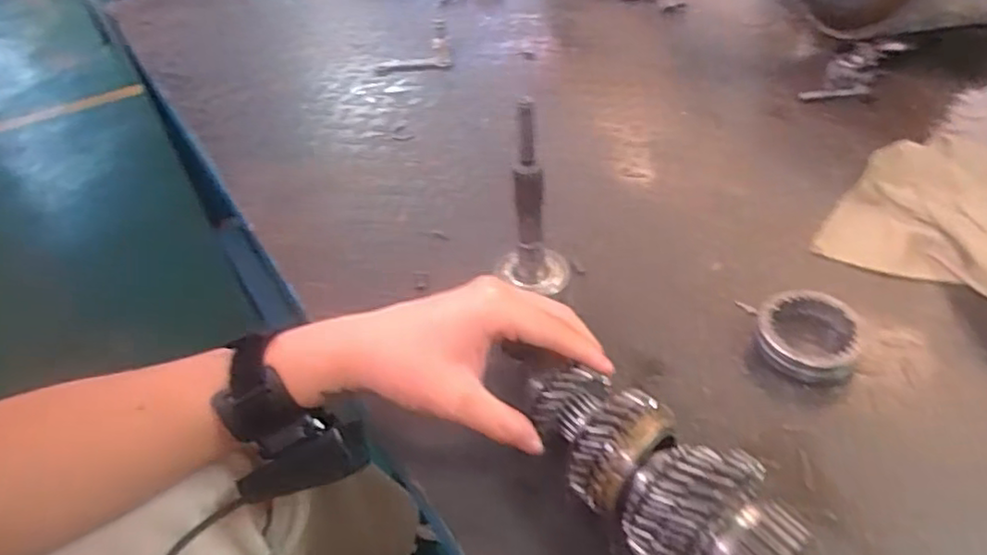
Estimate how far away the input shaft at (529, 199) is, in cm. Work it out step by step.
Edge pixels: (532, 103), (512, 283)
Actual span ≈ 11.8 cm
Apparent span = √((532 − 512)² + (283 − 103)²) = 181 px
Focal length ≈ 650 px
Distance from the camera = focal length × actual span / apparent span = 650 × 11.8 / 181 = 42.4 cm
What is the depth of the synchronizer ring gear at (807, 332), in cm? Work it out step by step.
Edge pixels: (755, 338), (859, 338)
Actual span ≈ 7.3 cm
Apparent span = 859 − 755 = 104 px
Distance from the camera = focal length × actual span / apparent span = 650 × 7.3 / 104 = 45.6 cm
